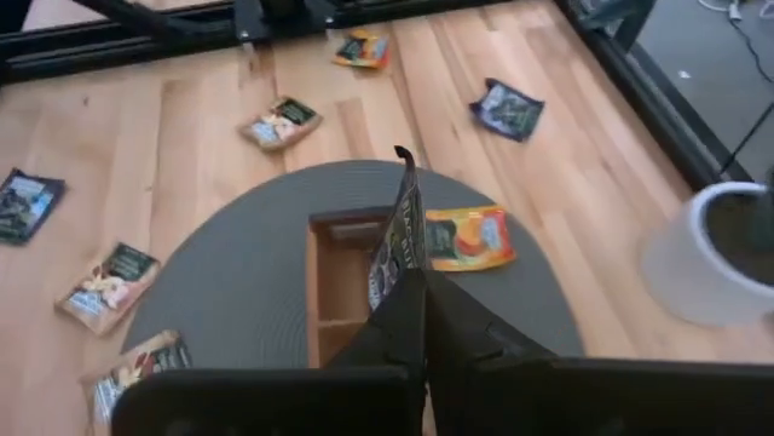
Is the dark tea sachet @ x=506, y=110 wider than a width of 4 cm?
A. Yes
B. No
A. Yes
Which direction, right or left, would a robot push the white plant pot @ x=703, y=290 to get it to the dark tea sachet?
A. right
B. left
B. left
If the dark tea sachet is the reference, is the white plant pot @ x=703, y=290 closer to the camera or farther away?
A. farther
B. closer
B. closer
